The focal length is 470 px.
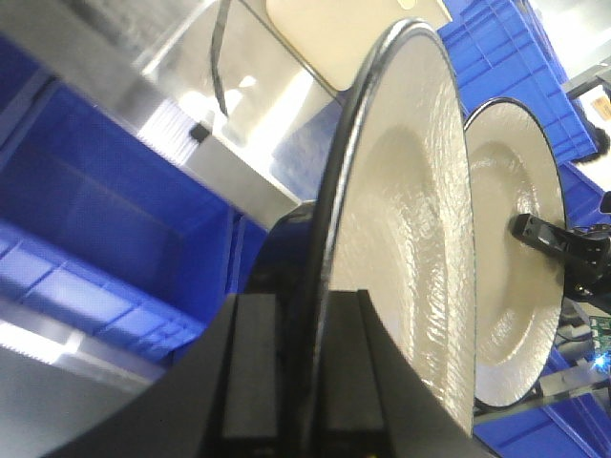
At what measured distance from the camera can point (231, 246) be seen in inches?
36.54

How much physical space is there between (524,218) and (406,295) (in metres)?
0.225

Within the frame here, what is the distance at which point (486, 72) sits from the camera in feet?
3.010

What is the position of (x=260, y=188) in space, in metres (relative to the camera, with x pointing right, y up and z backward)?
(-0.040, 0.023, -0.532)

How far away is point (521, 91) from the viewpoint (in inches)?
37.24

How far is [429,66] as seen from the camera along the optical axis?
0.578ft

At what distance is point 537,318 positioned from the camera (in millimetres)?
401

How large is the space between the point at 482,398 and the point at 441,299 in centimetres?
14.9

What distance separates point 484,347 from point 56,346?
62.2 cm

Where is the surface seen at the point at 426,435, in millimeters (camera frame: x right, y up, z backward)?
(19, -33, -69)

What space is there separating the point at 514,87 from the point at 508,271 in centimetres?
67.4

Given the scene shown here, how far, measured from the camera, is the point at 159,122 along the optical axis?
1.521ft

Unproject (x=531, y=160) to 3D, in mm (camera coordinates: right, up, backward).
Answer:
(191, 39, -383)

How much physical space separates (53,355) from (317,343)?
764mm

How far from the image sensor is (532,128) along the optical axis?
0.369 metres

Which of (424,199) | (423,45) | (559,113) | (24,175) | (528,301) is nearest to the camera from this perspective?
(423,45)

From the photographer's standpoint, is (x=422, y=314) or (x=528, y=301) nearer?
(x=422, y=314)

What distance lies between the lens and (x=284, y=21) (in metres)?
0.827

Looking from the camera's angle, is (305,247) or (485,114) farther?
(485,114)

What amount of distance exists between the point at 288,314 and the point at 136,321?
0.706 m

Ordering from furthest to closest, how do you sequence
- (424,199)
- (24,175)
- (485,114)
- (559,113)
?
(559,113)
(24,175)
(485,114)
(424,199)

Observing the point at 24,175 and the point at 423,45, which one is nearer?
the point at 423,45

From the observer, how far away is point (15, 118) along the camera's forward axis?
26.01 inches
